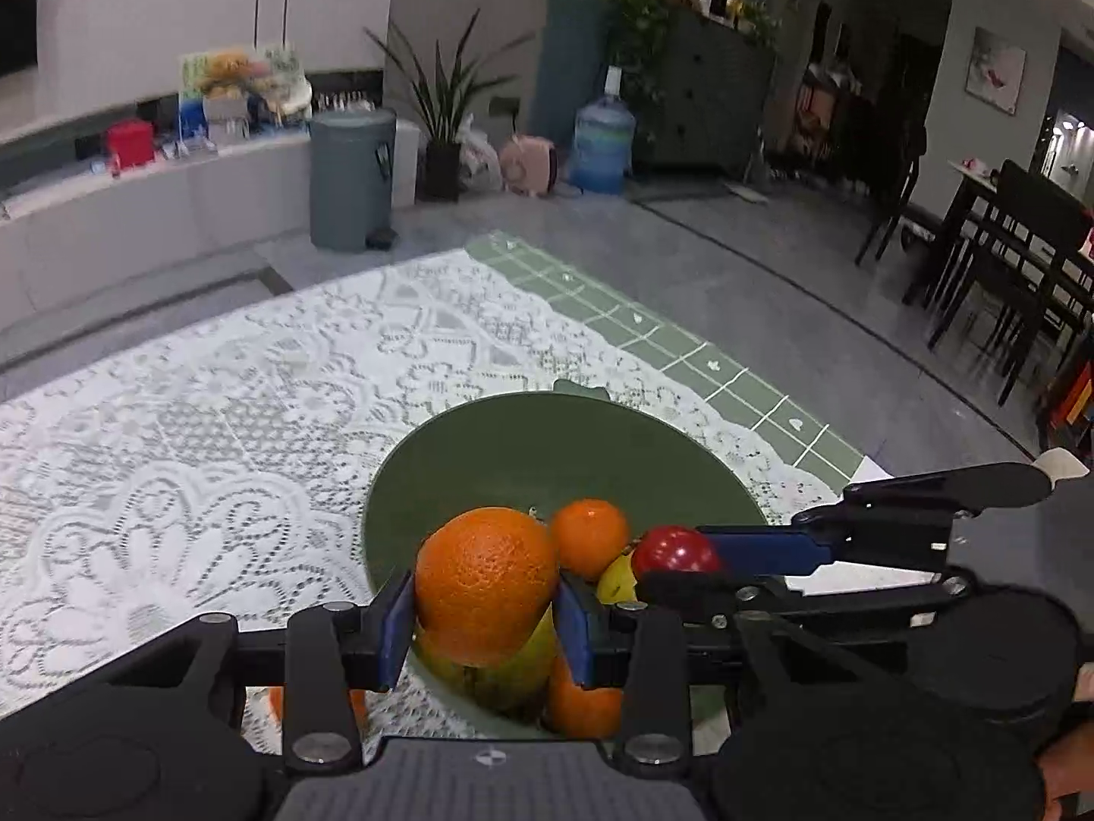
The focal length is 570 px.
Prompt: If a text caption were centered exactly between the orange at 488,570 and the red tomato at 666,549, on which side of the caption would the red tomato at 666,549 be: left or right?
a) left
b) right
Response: b

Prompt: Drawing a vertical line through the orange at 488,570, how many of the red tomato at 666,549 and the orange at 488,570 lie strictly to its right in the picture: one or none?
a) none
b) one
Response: b

